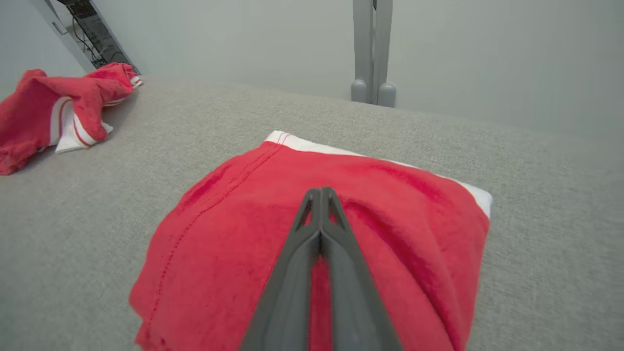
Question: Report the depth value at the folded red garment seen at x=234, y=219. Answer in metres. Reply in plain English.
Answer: The folded red garment seen at x=234, y=219 appears at a camera distance of 0.123 m.

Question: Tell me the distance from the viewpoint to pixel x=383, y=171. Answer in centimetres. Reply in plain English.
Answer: Pixel x=383, y=171 lies at roughly 13.6 cm from the camera.

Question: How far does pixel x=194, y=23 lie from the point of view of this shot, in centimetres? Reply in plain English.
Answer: The z-distance from the camera to pixel x=194, y=23 is 69.0 cm.

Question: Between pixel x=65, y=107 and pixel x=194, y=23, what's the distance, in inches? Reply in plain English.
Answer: As the crow flies, pixel x=65, y=107 to pixel x=194, y=23 is 20.4 in.

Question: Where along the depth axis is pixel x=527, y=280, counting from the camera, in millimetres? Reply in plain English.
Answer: Along the camera's viewing axis, pixel x=527, y=280 is 131 mm out.

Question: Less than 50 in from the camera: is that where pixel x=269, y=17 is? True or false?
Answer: true

